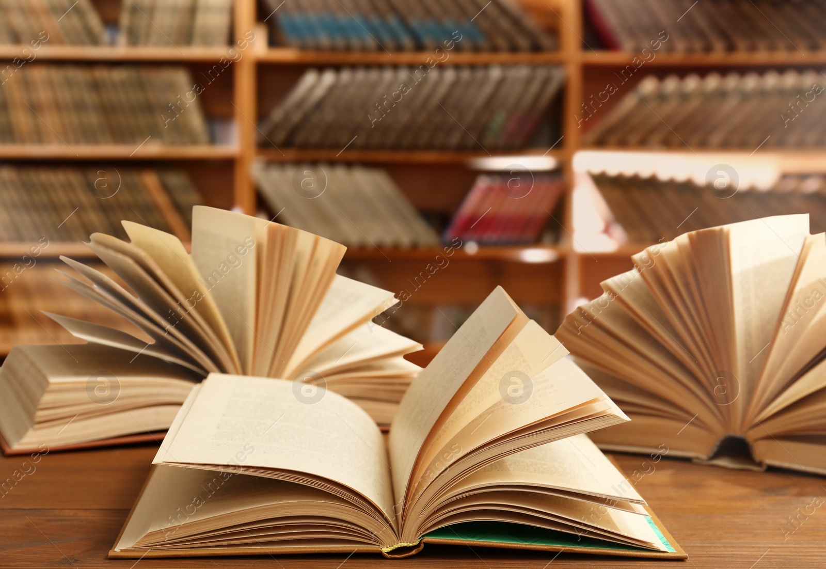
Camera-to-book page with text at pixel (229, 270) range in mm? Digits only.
648
